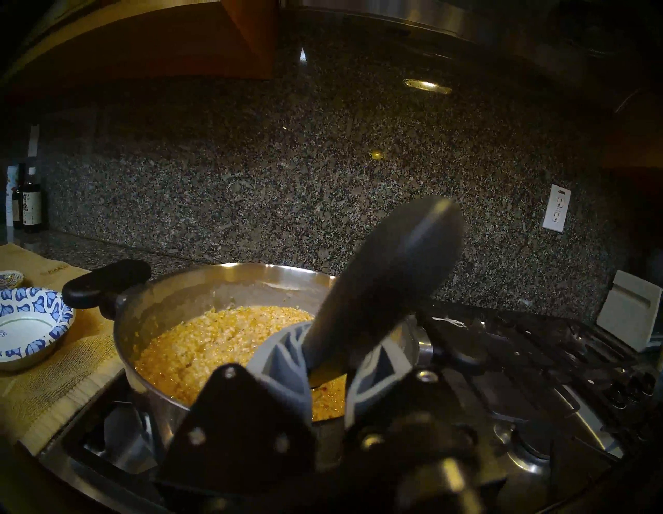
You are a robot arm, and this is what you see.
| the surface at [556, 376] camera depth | 31.8 cm |
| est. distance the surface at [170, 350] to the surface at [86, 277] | 8.0 cm |
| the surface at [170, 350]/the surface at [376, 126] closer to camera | the surface at [170, 350] |
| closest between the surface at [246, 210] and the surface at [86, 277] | the surface at [86, 277] |
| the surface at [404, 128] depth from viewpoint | 54.2 cm |
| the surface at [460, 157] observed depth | 54.9 cm |
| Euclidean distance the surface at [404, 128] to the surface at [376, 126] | 6.2 cm |
